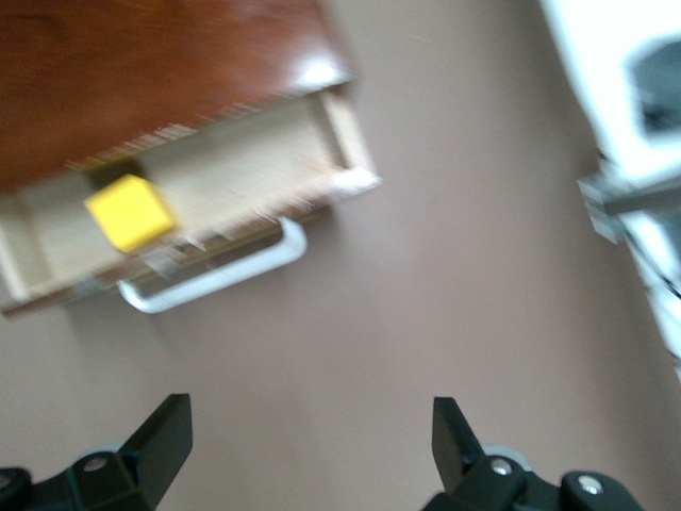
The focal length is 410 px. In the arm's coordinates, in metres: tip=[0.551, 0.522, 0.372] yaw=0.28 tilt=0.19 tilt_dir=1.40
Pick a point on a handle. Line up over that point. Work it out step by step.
Handle: pixel (292, 247)
Going straight down, the gripper lands at: (308, 318)
Error right in the picture ≈ -0.019 m
Error up in the picture ≈ 0.090 m
Picture right, in the arm's axes = (cos(yaw), sin(yaw)) = (cos(0.28), sin(0.28)) = (0.961, 0.276)
Picture up, in the arm's axes = (-sin(yaw), cos(yaw)) = (-0.276, 0.961)
Move = error right × picture right + error up × picture up = -0.019 × (0.961, 0.276) + 0.090 × (-0.276, 0.961) = (-0.043, 0.081) m
New position = tip + move = (0.551, 0.522) + (-0.043, 0.081) = (0.508, 0.603) m
Length of the move = √((-0.043)² + 0.081²) = 0.092 m
Already lined up (within 0.02 m)? 0.092 ≥ 0.02, so no
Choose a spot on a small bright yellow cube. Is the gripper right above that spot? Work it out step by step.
Small bright yellow cube: pixel (129, 210)
Going straight down, the gripper lands at: (308, 318)
Error right in the picture ≈ -0.155 m
Error up in the picture ≈ 0.113 m
Picture right, in the arm's axes = (cos(yaw), sin(yaw)) = (cos(0.28), sin(0.28)) = (0.961, 0.276)
Picture up, in the arm's axes = (-sin(yaw), cos(yaw)) = (-0.276, 0.961)
Move = error right × picture right + error up × picture up = -0.155 × (0.961, 0.276) + 0.113 × (-0.276, 0.961) = (-0.180, 0.066) m
New position = tip + move = (0.551, 0.522) + (-0.180, 0.066) = (0.371, 0.588) m
Length of the move = √((-0.180)² + 0.066²) = 0.192 m
Lined up (within 0.02 m)? 0.192 ≥ 0.02, so no
